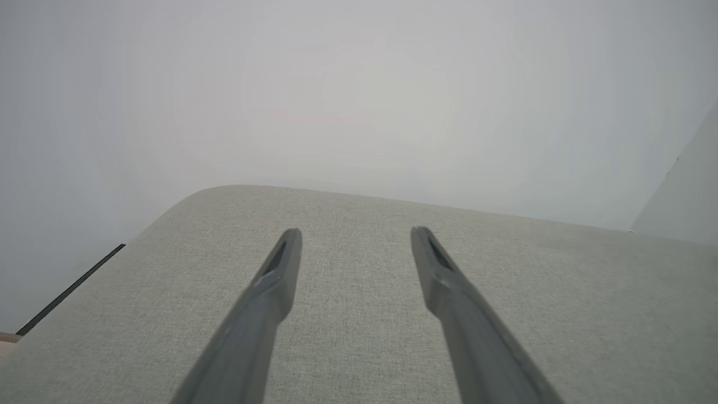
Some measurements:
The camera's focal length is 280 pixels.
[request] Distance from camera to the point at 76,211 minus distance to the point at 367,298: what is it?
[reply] Roughly 352 mm.
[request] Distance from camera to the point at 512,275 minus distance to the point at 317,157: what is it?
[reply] Roughly -288 mm.
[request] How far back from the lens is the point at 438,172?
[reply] I'd estimate 619 mm.
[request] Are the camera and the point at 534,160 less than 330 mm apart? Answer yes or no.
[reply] no
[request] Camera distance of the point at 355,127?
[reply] Close to 574 mm.
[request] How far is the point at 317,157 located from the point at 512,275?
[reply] It's about 428 mm.
